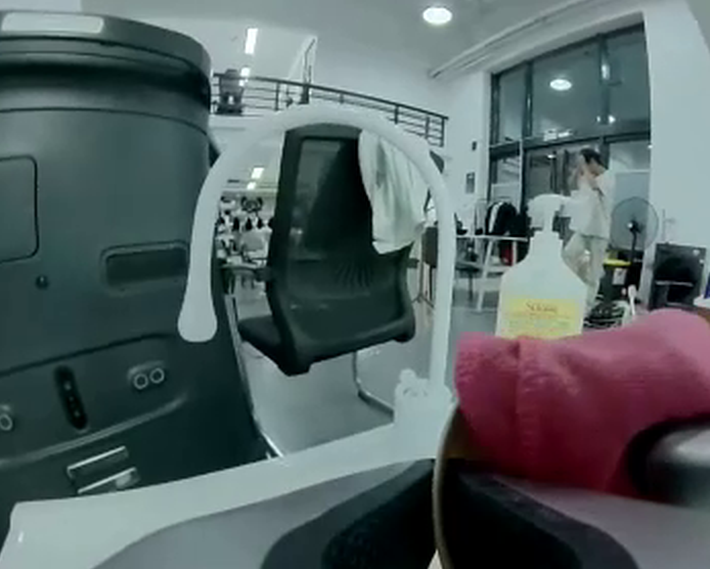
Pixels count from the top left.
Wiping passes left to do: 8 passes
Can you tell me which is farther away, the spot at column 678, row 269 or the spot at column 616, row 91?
spot at column 616, row 91
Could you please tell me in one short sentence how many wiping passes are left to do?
There are 8 passes left to do.
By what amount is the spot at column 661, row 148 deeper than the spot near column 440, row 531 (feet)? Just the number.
9.2
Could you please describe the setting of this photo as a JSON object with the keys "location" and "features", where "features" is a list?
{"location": "large indoor room", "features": ["tall windows", "upper level with a railing", "ceiling lights"]}
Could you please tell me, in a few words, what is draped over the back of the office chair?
A white cloth
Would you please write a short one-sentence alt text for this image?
A pinkish-red cloth and a spray bottle are seen close up in a large room, with a black office chair and a person in the background.
